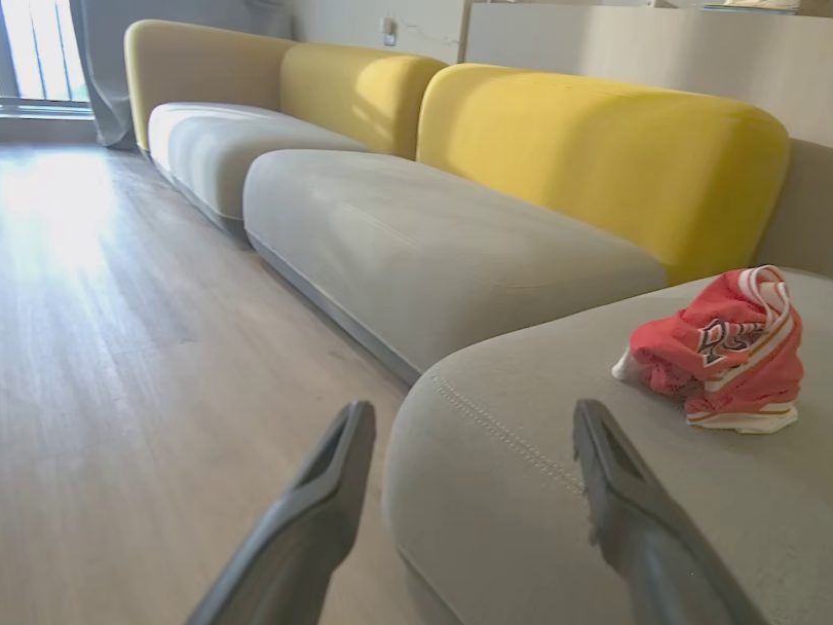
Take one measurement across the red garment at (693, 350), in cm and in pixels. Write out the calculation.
Real size ~ 14.0 cm
Edges: (628, 350), (796, 350)
Size in pixels = 796 - 628 = 168 px
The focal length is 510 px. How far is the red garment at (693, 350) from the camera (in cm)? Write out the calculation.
Depth = focal length * real size / size in pixels = 510 * 14.0 / 168 = 42.5 cm
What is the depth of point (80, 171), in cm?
227.2
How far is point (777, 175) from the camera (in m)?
1.147
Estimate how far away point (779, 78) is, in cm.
120.3
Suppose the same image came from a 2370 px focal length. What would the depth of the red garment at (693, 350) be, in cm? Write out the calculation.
Depth = focal length * real size / size in pixels = 2370 * 14.0 / 168 = 197.5 cm
